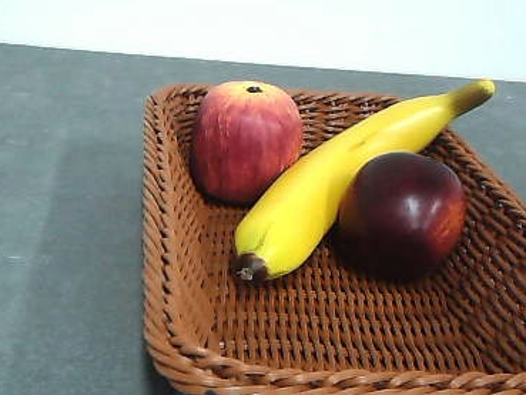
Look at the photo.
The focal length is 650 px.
> What width must the gripper clear to close on the red apple?
[1] 4cm [2] 7cm
[2]
> Give the depth of the dark reddish-purple fruit relative to the camera.
[1] 50cm [2] 116cm [3] 33cm [4] 76cm
[3]
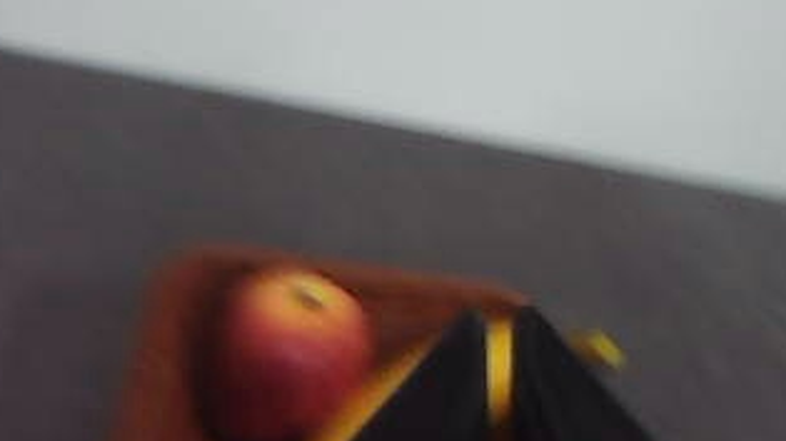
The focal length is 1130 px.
> What width must the gripper clear to close on the round red apple?
[1] 15cm [2] 8cm
[2]
> Give the depth of the round red apple relative to the camera.
[1] 47cm [2] 24cm
[1]
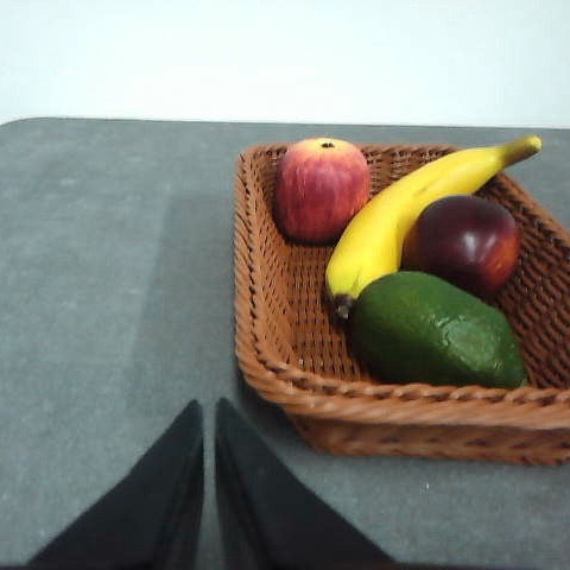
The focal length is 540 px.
> Give the depth of the wicker basket relative to the camera.
[1] 108cm [2] 50cm [3] 24cm [4] 11cm
[3]
